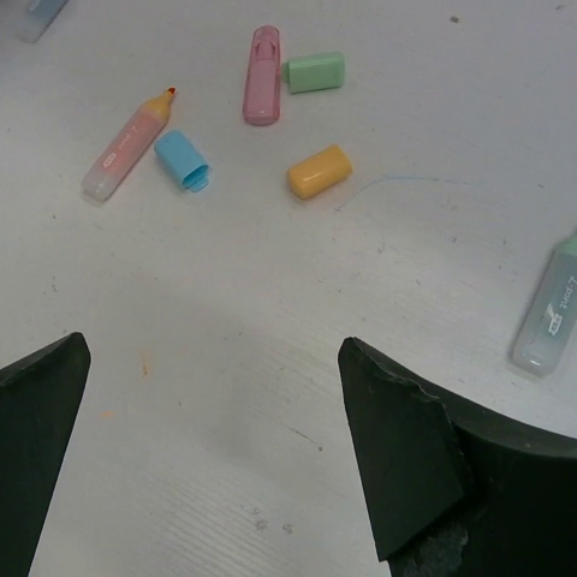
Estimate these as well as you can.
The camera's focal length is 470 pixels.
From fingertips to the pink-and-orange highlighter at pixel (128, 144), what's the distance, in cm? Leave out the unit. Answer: 24.2
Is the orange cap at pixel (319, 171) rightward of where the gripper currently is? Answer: yes
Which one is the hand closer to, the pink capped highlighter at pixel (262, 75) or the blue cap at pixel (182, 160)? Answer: blue cap
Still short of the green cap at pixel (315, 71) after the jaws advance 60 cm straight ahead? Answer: no
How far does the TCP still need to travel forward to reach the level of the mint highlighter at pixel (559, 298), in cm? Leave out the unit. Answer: 9.0
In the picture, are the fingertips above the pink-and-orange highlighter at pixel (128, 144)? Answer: no
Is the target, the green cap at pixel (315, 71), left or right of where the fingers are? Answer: right
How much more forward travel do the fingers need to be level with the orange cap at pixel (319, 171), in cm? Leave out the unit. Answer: 17.9
